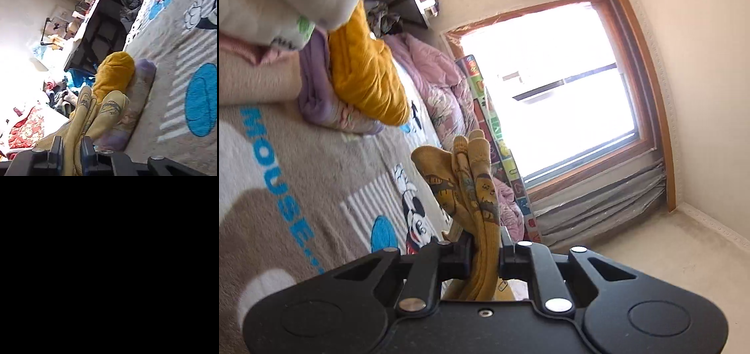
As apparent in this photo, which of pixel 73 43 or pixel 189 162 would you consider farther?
pixel 73 43

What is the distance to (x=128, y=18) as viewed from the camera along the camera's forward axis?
181.0 cm

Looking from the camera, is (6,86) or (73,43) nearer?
(73,43)

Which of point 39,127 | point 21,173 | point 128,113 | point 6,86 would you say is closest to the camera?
point 21,173

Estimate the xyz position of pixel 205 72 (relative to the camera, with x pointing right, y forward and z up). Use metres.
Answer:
(0.157, 0.350, 0.024)

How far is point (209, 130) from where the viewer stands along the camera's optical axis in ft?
0.910

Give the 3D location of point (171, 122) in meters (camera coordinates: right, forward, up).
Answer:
(0.106, 0.376, -0.057)

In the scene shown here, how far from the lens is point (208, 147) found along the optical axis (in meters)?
0.265

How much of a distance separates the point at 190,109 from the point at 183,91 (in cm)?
5.4

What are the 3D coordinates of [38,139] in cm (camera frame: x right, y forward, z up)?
(-35.3, 111.8, -26.1)

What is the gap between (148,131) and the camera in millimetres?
436

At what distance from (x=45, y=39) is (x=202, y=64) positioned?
1.673 m

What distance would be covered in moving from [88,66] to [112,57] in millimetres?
1024

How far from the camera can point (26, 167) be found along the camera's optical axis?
0.077 metres

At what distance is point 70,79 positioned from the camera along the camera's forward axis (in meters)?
1.364

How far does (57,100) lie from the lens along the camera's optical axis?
1370 mm

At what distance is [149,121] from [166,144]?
10.3 centimetres

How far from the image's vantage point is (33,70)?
185.1 centimetres

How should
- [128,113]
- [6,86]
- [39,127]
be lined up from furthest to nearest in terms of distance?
[6,86] > [39,127] > [128,113]

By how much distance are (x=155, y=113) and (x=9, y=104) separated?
1.494 m

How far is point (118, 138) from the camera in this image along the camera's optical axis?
48.6 cm

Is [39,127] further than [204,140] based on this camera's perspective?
Yes

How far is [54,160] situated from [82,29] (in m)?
1.353
